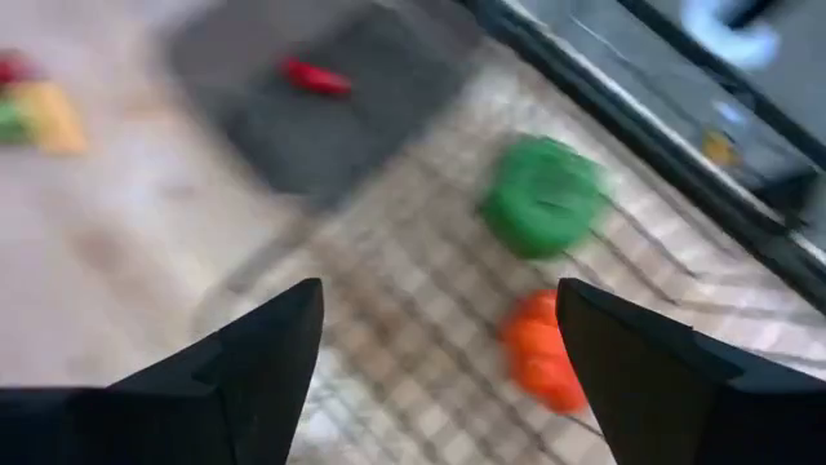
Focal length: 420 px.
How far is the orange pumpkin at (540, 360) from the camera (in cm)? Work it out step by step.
Physical size ≈ 6.6 cm
Edge pixels: (524, 302), (555, 411)
Apparent size = √((555 − 524)² + (411 − 302)²) = 113 px
Depth = focal length × physical size ÷ apparent size = 420 × 6.6 ÷ 113 = 24.5 cm
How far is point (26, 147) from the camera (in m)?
0.312
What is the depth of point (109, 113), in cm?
32.2
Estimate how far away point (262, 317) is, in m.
0.081
